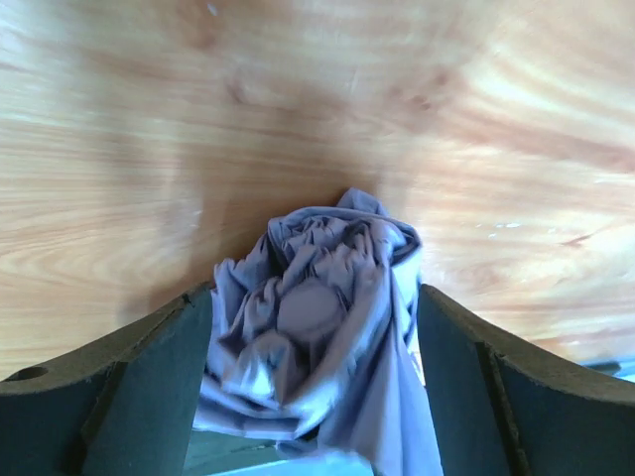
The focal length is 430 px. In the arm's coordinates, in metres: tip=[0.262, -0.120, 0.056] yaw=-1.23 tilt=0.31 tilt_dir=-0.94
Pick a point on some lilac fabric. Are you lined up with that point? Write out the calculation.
Lilac fabric: pixel (309, 362)
Spot straight below the gripper: (283, 209)
Offset right in the image ≈ -0.005 m (measured parallel to the ground, though from here the point appears right of the landing spot)
Offset up in the image ≈ -0.028 m
Image right, in the arm's axes = (cos(yaw), sin(yaw)) = (cos(-1.23), sin(-1.23)) = (0.334, -0.942)
Image up, in the arm's axes = (-sin(yaw), cos(yaw)) = (0.942, 0.334)
Move = offset right × image right + offset up × image up = -0.005 × (0.334, -0.942) + (-0.028) × (0.942, 0.334) = (-0.028, -0.005) m
New position = tip + move = (0.262, -0.120) + (-0.028, -0.005) = (0.234, -0.125) m
Length of the move = √((-0.028)² + (-0.005)²) = 0.028 m
Lined up (within 0.02 m)? 0.028 ≥ 0.02, so no
